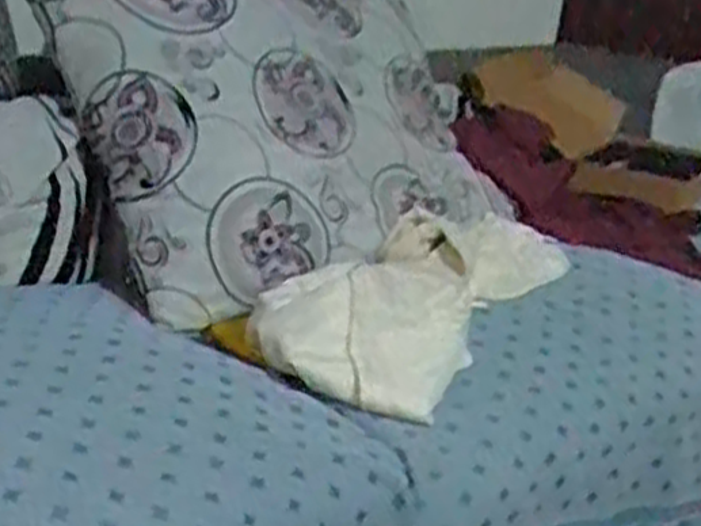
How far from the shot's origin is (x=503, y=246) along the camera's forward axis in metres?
1.621

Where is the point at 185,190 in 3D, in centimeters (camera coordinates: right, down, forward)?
(-23.1, -10.1, 143.3)

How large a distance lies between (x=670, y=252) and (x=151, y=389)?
1157 mm

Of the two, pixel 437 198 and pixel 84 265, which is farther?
pixel 437 198

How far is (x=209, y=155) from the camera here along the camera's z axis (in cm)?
145.8

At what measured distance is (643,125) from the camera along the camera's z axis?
263.9 cm

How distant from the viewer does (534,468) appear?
1.300 m

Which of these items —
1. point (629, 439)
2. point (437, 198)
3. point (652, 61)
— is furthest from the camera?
point (652, 61)

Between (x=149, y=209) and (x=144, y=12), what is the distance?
0.307 meters

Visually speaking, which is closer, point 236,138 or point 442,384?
point 442,384

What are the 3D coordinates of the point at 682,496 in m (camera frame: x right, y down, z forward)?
(0.495, 0.350, 1.567)

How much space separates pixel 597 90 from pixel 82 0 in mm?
1534

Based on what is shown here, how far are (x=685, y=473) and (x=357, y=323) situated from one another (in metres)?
0.591

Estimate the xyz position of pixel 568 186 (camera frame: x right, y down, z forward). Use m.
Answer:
(0.411, -0.144, 1.980)

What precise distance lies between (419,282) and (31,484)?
0.680m

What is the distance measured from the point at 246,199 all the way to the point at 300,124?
0.667 feet

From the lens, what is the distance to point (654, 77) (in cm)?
259.2

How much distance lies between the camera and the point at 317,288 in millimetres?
1361

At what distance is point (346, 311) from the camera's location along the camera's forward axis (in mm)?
1346

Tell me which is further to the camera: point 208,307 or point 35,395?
point 208,307

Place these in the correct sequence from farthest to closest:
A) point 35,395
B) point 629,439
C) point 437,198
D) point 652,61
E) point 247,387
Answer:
point 652,61
point 437,198
point 629,439
point 247,387
point 35,395

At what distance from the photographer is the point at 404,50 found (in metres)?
1.837

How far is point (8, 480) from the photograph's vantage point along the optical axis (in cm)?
94.3
